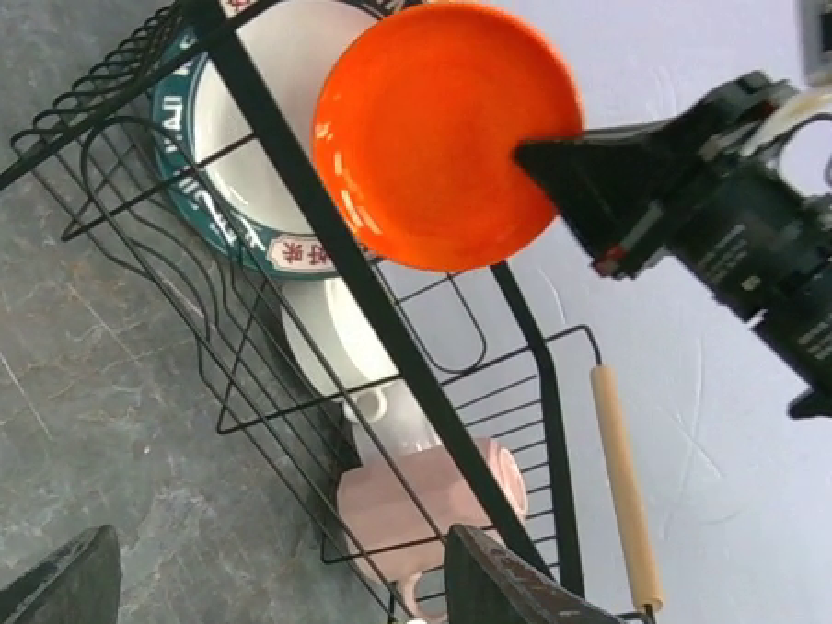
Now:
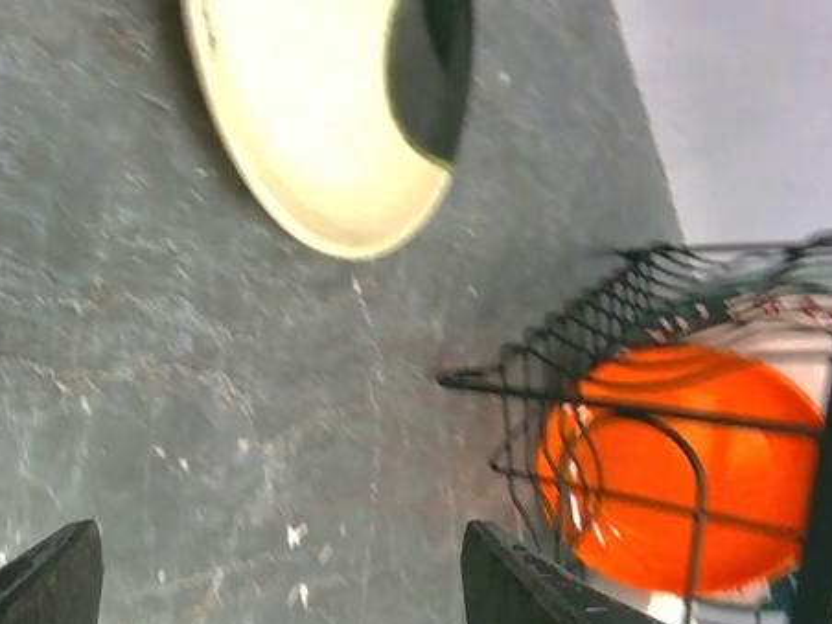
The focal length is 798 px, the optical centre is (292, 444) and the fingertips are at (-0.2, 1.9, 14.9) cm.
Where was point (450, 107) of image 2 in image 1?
out of view
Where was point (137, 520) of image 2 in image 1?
out of view
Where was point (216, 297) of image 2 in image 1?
out of view
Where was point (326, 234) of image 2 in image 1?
out of view
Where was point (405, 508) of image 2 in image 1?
[24, 313]
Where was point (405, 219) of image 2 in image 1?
out of view
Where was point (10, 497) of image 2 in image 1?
out of view
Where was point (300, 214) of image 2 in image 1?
out of view
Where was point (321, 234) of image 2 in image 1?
out of view
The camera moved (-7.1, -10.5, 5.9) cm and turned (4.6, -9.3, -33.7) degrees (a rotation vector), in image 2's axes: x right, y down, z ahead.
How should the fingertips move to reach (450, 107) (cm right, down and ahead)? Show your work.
Same point in image 1: out of view, so can't triangulate
Depth by eye ~ 29.0 cm
Right of the camera = (x - centre x) * depth / focal length = (450 - 292) * 29.0 / 798 = 5.7 cm
Down from the camera = (y - centre y) * depth / focal length = (107 - 444) * 29.0 / 798 = -12.2 cm
From the fingertips = (right, down, depth) - fingertips = (5.7, -12.2, 29.0) - (-0.2, 1.9, 14.9) = (5.9, -14.1, 14.1) cm
Between the fingers? no
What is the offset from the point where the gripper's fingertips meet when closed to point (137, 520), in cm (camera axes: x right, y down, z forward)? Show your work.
Same point in image 1: out of view, so can't triangulate
Depth by eye ~ 21.9 cm
Right of the camera = (x - centre x) * depth / focal length = (137 - 292) * 21.9 / 798 = -4.3 cm
Down from the camera = (y - centre y) * depth / focal length = (520 - 444) * 21.9 / 798 = 2.1 cm
From the fingertips = (right, down, depth) - fingertips = (-4.3, 2.1, 21.9) - (-0.2, 1.9, 14.9) = (-4.1, 0.2, 7.0) cm
Between the fingers? no
